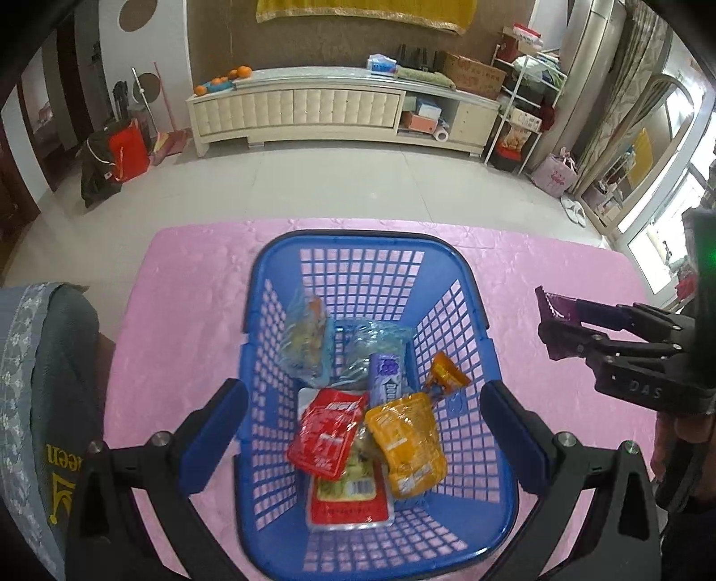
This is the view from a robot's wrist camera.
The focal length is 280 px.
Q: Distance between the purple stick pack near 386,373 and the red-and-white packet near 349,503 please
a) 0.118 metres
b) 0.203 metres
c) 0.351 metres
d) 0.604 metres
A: a
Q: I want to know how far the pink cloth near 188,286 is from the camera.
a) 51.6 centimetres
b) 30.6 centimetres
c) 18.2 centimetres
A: b
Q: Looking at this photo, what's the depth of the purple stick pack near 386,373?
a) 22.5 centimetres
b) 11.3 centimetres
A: a
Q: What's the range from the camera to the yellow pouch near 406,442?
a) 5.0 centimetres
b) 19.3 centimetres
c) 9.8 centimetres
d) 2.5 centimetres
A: b
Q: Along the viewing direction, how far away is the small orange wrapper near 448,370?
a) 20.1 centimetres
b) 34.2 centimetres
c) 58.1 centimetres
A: a
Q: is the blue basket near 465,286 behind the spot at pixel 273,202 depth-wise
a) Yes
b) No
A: b
